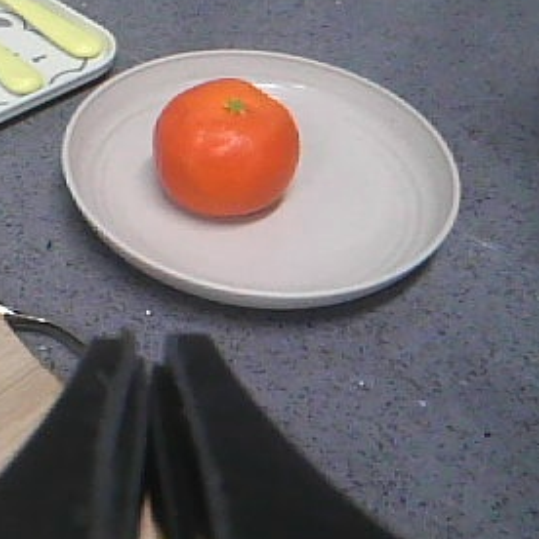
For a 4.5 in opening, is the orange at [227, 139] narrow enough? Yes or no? yes
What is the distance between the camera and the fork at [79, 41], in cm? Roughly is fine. 59 cm
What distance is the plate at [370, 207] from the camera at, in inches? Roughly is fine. 19 in
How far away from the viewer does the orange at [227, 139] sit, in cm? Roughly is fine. 45 cm
